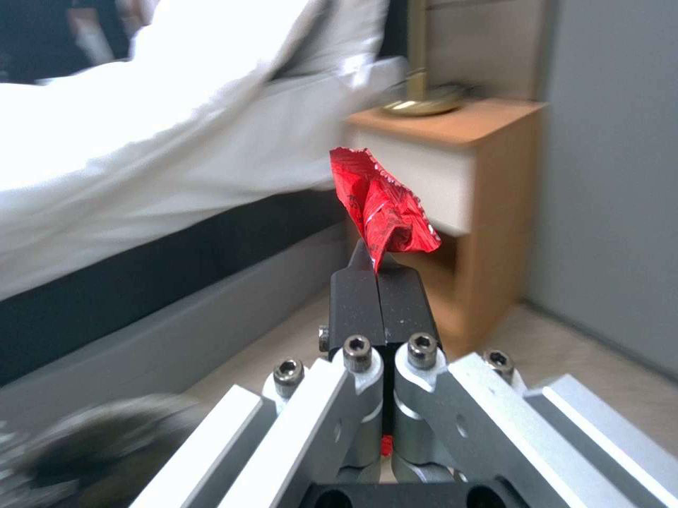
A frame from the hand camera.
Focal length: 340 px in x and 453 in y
the surface at (306, 159) distance from viewpoint: 0.921 meters
the surface at (291, 240) distance from viewpoint: 1.013 meters
the surface at (490, 26) distance from viewpoint: 0.833 meters
